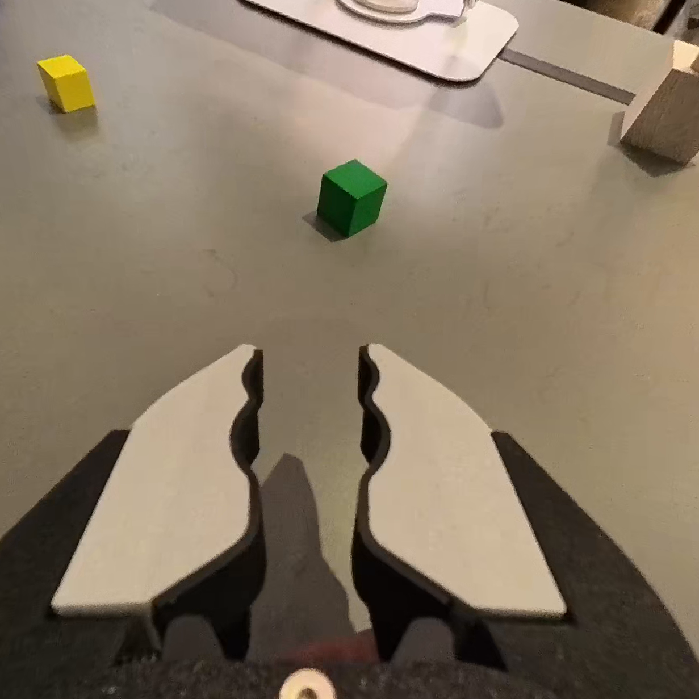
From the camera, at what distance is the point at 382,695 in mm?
47

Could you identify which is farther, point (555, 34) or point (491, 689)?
point (555, 34)

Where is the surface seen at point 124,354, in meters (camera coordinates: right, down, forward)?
(-0.098, 0.002, 0.190)

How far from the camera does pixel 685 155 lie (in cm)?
36.6

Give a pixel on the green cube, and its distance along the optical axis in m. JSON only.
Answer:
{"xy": [351, 198], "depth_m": 0.241}

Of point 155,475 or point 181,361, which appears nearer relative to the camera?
point 155,475

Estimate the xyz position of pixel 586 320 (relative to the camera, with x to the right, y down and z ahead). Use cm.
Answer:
(12.3, -1.4, 25.5)

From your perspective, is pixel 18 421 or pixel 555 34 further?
pixel 555 34

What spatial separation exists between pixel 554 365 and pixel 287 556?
15.7 cm

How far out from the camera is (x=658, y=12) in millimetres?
2813

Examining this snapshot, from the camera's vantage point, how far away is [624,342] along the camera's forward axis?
251mm

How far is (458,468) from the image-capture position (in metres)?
0.085

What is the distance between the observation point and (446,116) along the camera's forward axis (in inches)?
13.89

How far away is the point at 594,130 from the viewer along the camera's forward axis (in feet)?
1.240

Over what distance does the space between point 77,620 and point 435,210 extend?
27.4 centimetres

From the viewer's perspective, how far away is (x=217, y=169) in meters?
0.273

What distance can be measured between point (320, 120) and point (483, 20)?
0.239 metres

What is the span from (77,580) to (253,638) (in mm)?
101
